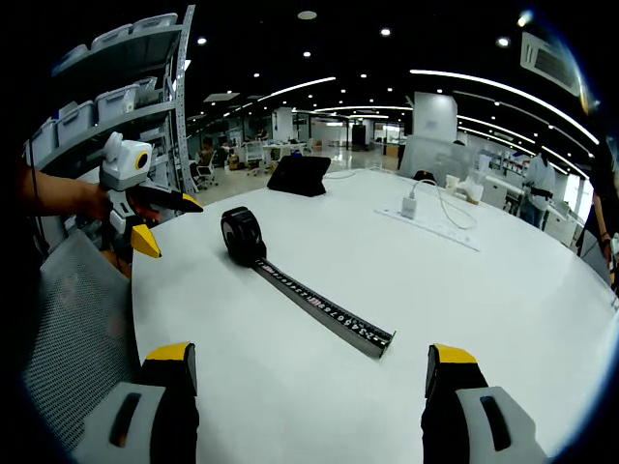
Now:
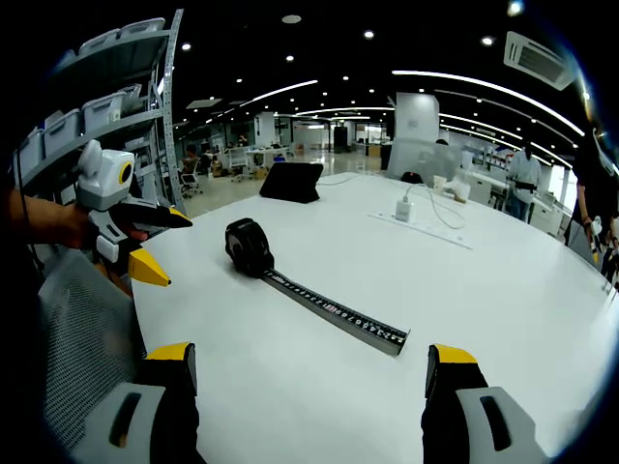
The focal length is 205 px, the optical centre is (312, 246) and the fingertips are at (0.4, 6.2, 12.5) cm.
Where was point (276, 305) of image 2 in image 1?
[263, 296]
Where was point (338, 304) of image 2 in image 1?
[323, 297]
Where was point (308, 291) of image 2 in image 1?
[294, 282]
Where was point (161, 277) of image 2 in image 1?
[153, 250]
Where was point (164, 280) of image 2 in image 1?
[156, 253]
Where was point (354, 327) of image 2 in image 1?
[336, 323]
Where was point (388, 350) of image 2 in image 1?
[369, 352]
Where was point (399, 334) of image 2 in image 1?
[382, 336]
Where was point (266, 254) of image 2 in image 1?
[258, 243]
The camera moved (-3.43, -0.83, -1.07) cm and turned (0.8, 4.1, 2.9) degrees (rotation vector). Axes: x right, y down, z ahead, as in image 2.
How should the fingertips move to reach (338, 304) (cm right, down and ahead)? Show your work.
Match in image 1: (323, 297)
Lens distortion: small
Corrected for the turn = (323, 297) rotated by (-0.8, -4.1, -2.9) degrees = (311, 300)
Parallax in x = 311 - 338 = -27 px
Pixels from centre = 311 - 312 = -1 px
Depth = (focal length · move right - pixels from centre · move ahead) / parallax = (205 · (-3.43) - (-1) · (-1.07)) / (-27) = (-703.15 - 1.07) / (-27) = -704.22 / (-27) = 26.1 cm
Right of the camera ≈ 3.5 cm
Down from the camera ≈ 7.6 cm
From the fingertips = (right, down, depth) - fingertips = (3.5, 7.6, 26.1) - (0.4, 6.2, 12.5) = (3.1, 1.4, 13.6) cm
Between the fingers? no
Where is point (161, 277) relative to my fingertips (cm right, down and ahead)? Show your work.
Match in image 1: (153, 250)
Lens distortion: too large to triangulate
Estimated depth ≈ 15.1 cm
Right of the camera ≈ -14.0 cm
Down from the camera ≈ 2.9 cm
From the fingertips = (right, down, depth) - fingertips = (-14.0, 2.9, 15.1) - (0.4, 6.2, 12.5) = (-14.4, -3.3, 2.6) cm
Between the fingers? no
